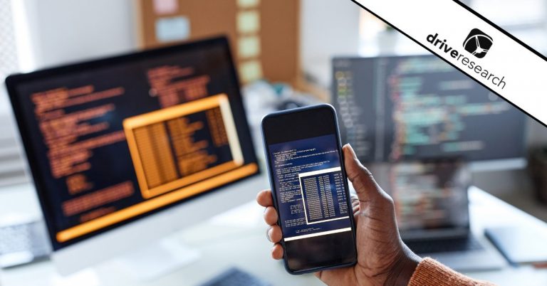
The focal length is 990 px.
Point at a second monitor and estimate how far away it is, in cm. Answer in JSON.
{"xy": [422, 111], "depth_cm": 258.8}
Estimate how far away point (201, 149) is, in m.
2.309
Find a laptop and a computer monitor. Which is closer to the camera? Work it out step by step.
Laptop: at (438, 213), depth ~ 242.5 cm
Computer monitor: at (134, 146), depth ~ 220.4 cm
Comparison: 220.4 < 242.5
Closer to the camera: computer monitor
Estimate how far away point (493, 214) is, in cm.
257.5
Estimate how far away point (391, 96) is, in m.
2.553
